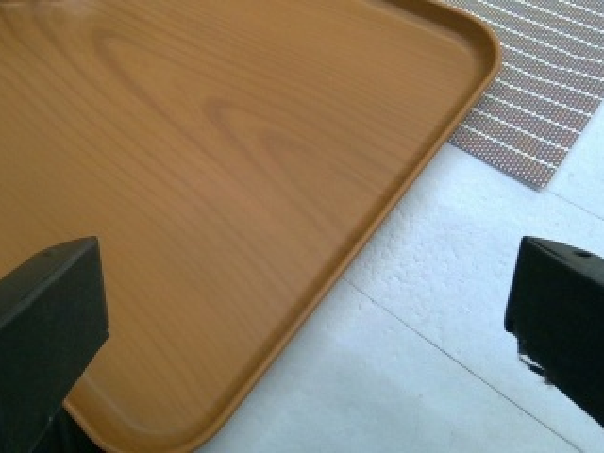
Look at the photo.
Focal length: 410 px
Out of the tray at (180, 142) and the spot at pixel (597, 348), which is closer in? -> The spot at pixel (597, 348).
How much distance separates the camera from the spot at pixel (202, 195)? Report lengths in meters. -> Its depth is about 0.193 meters.
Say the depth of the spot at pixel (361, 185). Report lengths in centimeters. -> Roughly 19.4 centimeters from the viewpoint.
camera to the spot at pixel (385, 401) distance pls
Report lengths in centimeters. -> Around 15.8 centimeters.
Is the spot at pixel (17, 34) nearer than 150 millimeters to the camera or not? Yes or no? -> no
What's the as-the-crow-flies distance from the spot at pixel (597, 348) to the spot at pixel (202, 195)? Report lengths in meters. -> ~0.158 meters
